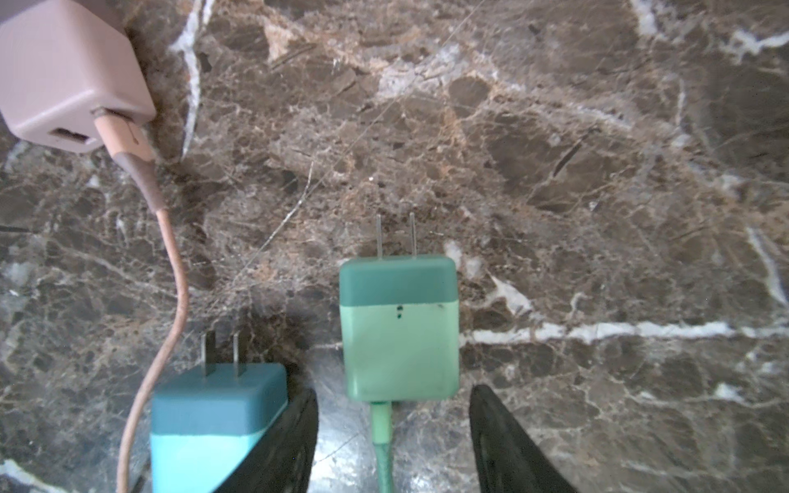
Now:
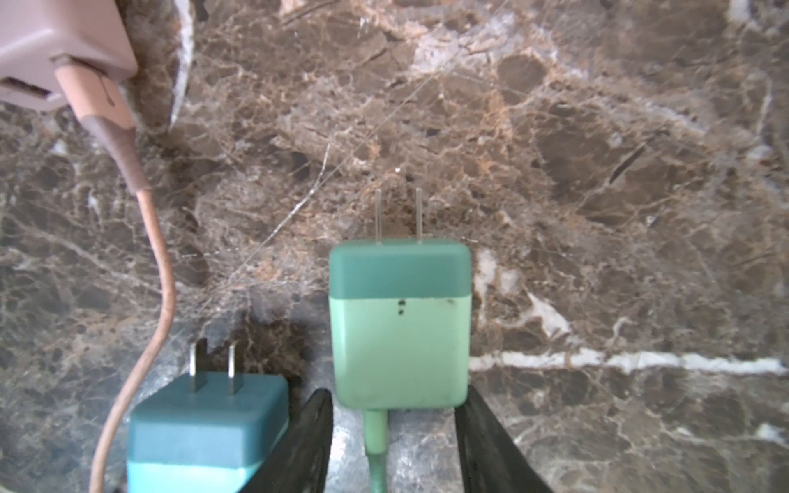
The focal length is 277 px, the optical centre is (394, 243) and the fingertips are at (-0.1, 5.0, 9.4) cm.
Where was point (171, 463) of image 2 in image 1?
[187, 434]
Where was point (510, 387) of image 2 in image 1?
[483, 362]
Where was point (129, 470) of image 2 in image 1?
[152, 443]
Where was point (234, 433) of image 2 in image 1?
[239, 406]
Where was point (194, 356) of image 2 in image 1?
[204, 348]
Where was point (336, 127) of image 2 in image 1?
[317, 147]
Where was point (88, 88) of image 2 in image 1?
[119, 131]
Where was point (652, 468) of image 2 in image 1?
[622, 433]
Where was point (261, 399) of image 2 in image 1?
[262, 379]
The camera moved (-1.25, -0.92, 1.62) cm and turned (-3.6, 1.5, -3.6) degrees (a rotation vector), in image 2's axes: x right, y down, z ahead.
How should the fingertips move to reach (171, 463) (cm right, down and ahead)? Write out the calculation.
Match in image 1: (187, 434)
Lens distortion: small
Without the rotation = (187, 434) rotated by (3.6, -1.5, 3.6) degrees = (173, 400)
Disparity in y = 400 − 463 = -63 px
Pixels from centre = 400 − 243 = 157 px
Depth = (focal length × move down − pixels from centre × move ahead) / disparity = (277 × (-0.92) − 157 × 1.62) / (-63) = (-254.84 − 254.34) / (-63) = -509.18 / (-63) = 8.1 cm
Right of the camera ≈ -6.5 cm
Down from the camera ≈ 6.0 cm
Offset = (right, down, depth) − fingertips = (-6.5, 6.0, 8.1) − (-0.1, 5.0, 9.4) = (-6.4, 1.0, -1.3) cm
Between the fingers? no
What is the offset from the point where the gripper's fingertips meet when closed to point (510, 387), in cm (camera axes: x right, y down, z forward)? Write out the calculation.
Match in image 1: (483, 362)
Lens distortion: small
Without the rotation = (483, 362) rotated by (3.6, -1.5, 3.6) degrees = (466, 346)
Disparity in x = 466 − 510 = -44 px
Pixels from centre = 466 − 394 = 72 px
Depth = (focal length × move right − pixels from centre × move ahead) / disparity = (277 × (-1.25) − 72 × 1.62) / (-44) = (-346.25 − 116.64) / (-44) = -462.89 / (-44) = 10.5 cm
Right of the camera ≈ 4.4 cm
Down from the camera ≈ 5.1 cm
Offset = (right, down, depth) − fingertips = (4.4, 5.1, 10.5) − (-0.1, 5.0, 9.4) = (4.5, 0.1, 1.1) cm
Between the fingers? maybe
